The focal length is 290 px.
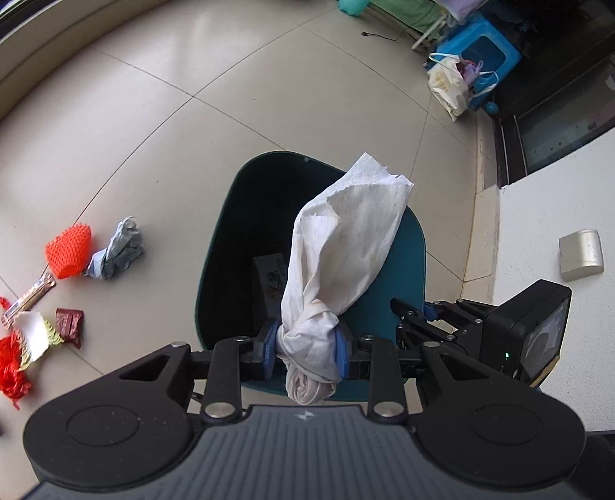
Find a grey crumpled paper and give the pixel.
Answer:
(115, 255)

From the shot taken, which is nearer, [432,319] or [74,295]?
[432,319]

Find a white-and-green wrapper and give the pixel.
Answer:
(32,337)

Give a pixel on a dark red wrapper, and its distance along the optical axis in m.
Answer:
(70, 321), 0.344 m

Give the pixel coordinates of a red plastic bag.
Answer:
(12, 371)

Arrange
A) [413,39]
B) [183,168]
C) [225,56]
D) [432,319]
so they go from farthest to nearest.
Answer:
[413,39]
[225,56]
[183,168]
[432,319]

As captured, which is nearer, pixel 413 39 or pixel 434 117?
pixel 434 117

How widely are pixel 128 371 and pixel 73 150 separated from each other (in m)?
0.58

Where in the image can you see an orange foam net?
(69, 250)

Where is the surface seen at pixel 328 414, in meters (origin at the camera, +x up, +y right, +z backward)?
(-0.034, 0.005, -0.057)

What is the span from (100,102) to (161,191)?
11.47 inches

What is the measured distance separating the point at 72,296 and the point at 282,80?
672mm

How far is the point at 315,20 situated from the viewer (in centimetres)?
78.8

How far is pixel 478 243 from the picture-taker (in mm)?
696

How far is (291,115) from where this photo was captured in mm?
614

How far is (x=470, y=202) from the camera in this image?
0.80 meters

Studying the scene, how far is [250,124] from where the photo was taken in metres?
0.57

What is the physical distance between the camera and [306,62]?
69.3 cm

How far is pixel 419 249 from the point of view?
29.5 cm

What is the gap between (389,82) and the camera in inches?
32.08

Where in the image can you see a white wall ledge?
[557, 239]

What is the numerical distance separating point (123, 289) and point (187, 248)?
13.1 cm

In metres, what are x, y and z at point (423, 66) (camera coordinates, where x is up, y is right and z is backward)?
(0.835, 0.515, -0.973)
